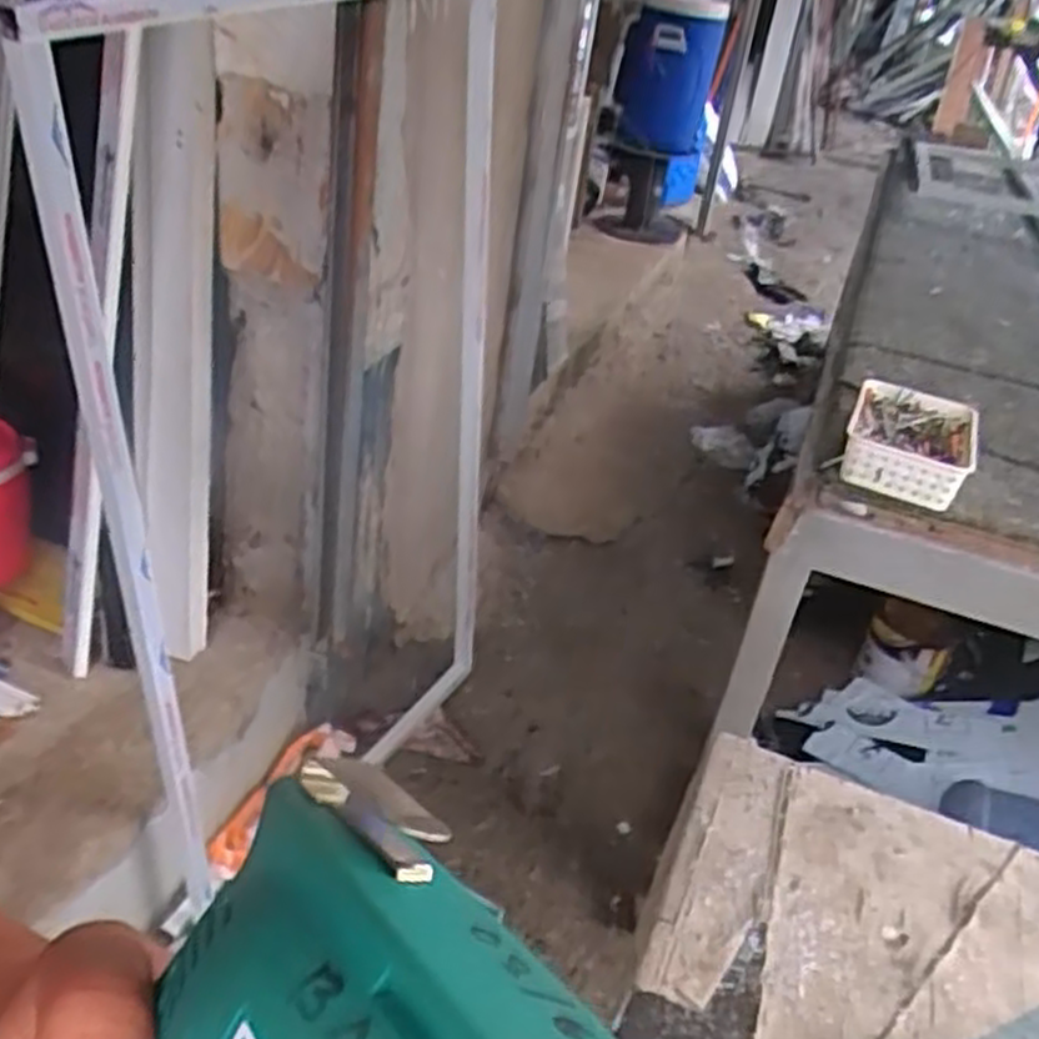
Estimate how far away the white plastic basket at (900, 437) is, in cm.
119.6
